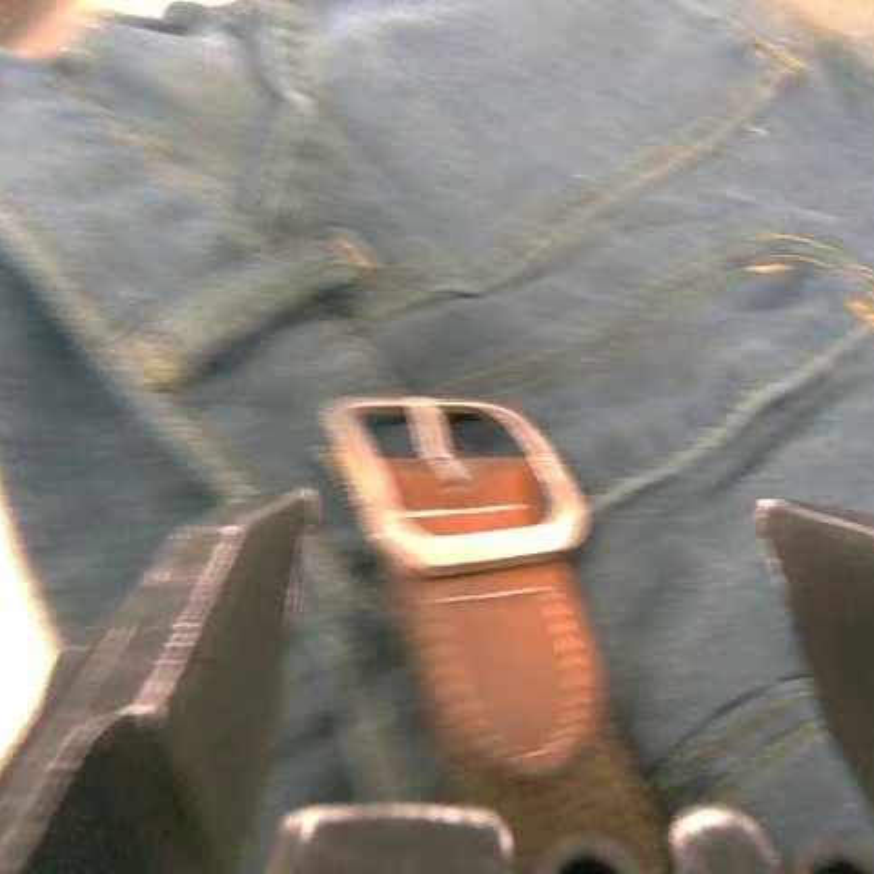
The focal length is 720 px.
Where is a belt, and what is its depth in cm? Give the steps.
Position in the image: (476, 536)
Opposite edges: (417, 666), (581, 606)
Size in pixels = sqrt((581 - 417)**2 + (666 - 606)**2) = 175 px
Actual size ~ 3.2 cm
Distance from the camera = focal length * actual size / size in pixels = 720 * 3.2 / 175 = 13.2 cm
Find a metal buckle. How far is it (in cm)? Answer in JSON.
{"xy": [426, 554], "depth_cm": 12.7}
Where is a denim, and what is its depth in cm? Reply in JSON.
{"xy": [751, 244], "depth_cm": 19.8}
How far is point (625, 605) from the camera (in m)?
0.140
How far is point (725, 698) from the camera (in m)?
0.132
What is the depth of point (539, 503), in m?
0.144
